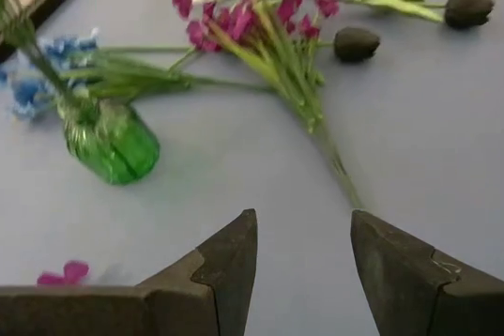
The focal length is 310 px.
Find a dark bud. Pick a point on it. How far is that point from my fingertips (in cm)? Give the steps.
Where the fingertips would meet: at (305, 223), depth ~ 11.0 cm
Dark bud: at (355, 40), depth ~ 30.5 cm
Forward = object depth - fingertip depth = 30.5 - 11.0 = 19.5 cm
Right of the fingertips ~ 6.8 cm
Down from the fingertips ~ -14.9 cm
Straight-line distance = sqrt(forward**2 + right**2 + down**2) = sqrt(19.5**2 + 6.8**2 + (-14.9)**2) = 25.5 cm
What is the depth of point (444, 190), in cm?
25.2
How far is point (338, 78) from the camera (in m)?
0.316
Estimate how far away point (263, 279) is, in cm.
23.2
